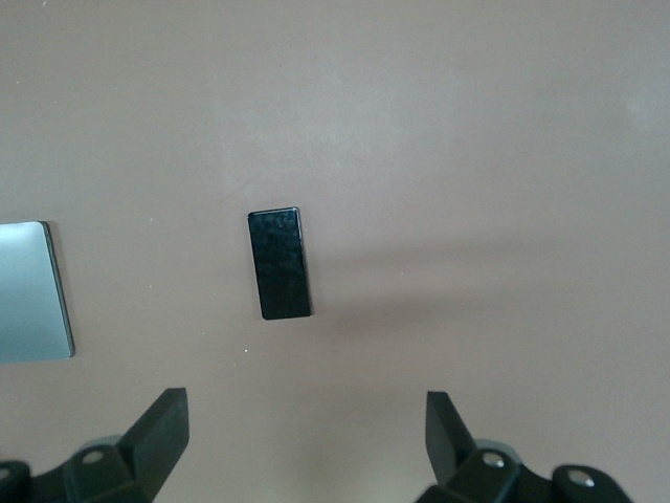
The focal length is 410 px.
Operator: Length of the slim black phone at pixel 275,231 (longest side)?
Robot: Lengthwise, the slim black phone at pixel 275,231 comes in at around 15.8 cm.
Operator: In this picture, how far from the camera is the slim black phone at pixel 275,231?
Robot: Seen from the camera, the slim black phone at pixel 275,231 lies at a depth of 57.3 cm.
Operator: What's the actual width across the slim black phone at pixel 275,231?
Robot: The true width of the slim black phone at pixel 275,231 is 7.0 cm.
